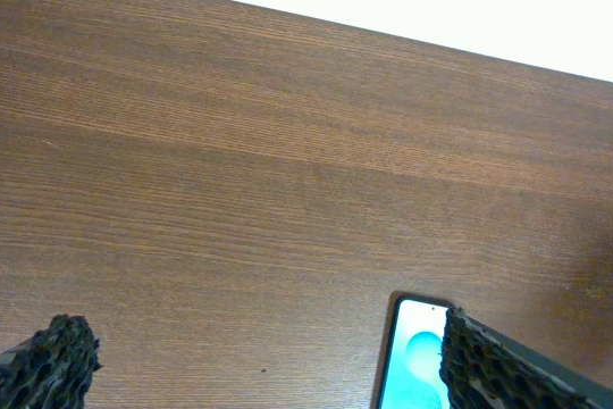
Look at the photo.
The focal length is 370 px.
Measured at the fingertips, my distance to the phone is 33cm.
